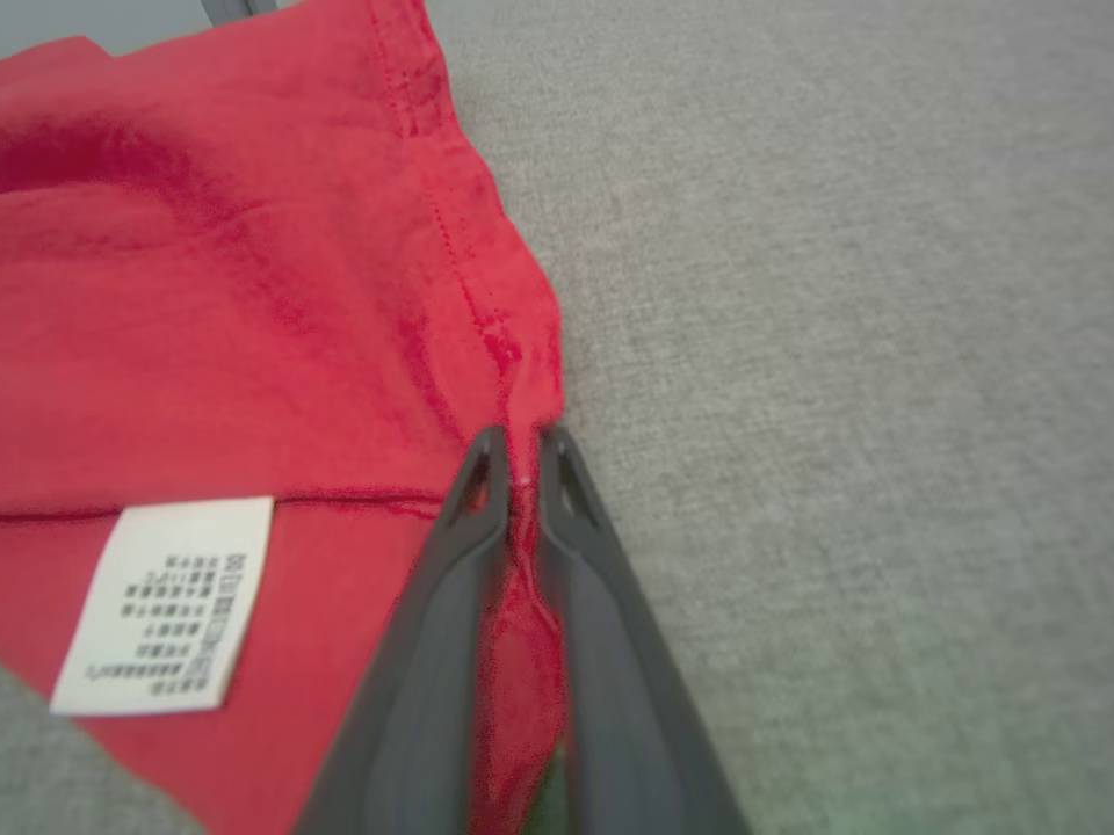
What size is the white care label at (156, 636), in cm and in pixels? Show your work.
Real span ≈ 3.2 cm
Edges: (132, 714), (200, 501)
Span in the image = √((200 − 132)² + (714 − 501)²) = 224 px
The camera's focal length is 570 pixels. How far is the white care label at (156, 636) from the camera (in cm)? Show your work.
Distance = focal length × real span / span in the image = 570 × 3.2 / 224 = 8.1 cm
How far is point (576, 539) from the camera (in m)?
0.075
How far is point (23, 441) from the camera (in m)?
0.101
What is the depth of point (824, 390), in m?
0.098
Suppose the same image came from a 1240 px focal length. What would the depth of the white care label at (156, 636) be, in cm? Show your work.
Distance = focal length × real span / span in the image = 1240 × 3.2 / 224 = 17.7 cm
